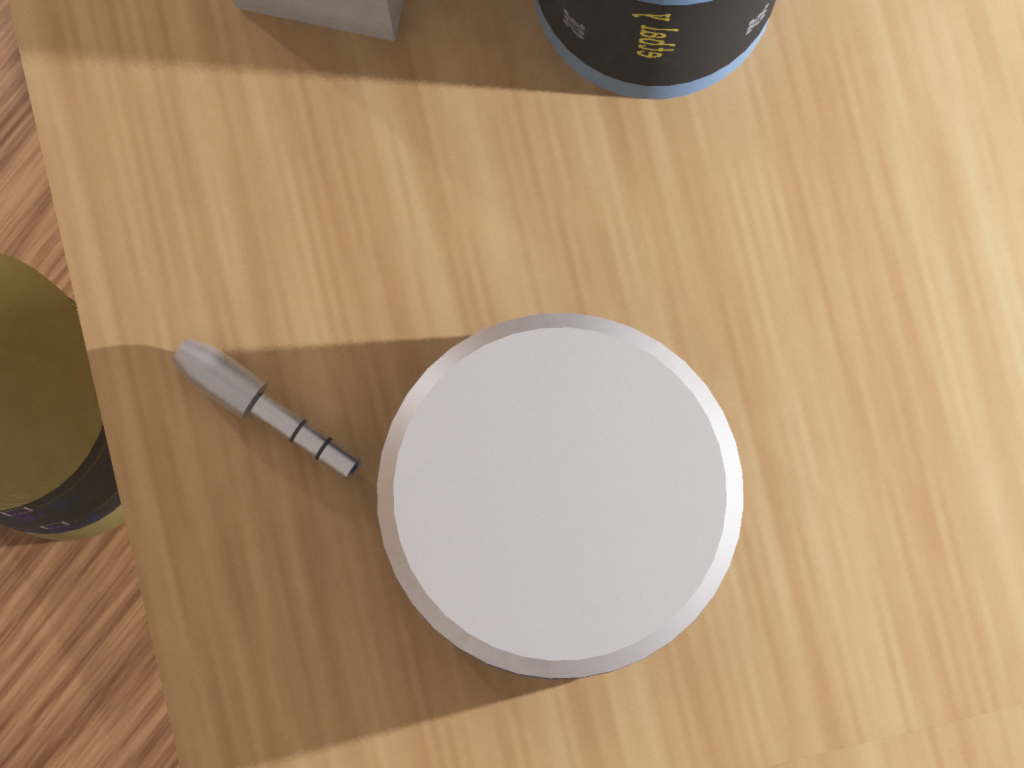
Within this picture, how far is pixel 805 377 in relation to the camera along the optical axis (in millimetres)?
663

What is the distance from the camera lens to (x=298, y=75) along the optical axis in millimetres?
672

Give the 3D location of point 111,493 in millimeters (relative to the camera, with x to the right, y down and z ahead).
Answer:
(-134, 37, 909)

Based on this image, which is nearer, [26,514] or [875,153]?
[875,153]

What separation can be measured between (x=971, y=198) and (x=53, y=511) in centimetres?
34.1

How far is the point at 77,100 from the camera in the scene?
2.204ft

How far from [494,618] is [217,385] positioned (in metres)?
0.091

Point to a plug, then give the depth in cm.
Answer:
[254,401], 65.5 cm

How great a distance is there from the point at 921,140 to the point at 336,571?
0.179 metres

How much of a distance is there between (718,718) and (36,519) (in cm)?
30.5

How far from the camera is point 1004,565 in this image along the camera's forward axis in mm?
657

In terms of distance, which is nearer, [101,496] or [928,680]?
[928,680]

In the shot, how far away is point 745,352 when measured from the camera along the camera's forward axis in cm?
66.4

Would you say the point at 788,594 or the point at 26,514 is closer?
the point at 788,594

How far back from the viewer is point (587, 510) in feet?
2.048

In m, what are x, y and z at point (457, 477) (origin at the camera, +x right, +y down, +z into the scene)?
(-0.013, 0.022, 0.625)

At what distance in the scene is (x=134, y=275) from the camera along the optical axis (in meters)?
0.667

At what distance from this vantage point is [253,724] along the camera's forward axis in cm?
65.4
